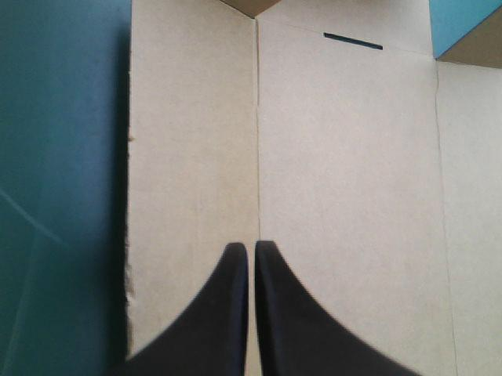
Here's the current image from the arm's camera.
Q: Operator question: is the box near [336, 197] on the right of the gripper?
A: Yep
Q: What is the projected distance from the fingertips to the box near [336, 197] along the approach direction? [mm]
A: ~163 millimetres
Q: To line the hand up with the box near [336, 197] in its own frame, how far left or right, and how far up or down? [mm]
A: Right 67 millimetres and down 51 millimetres
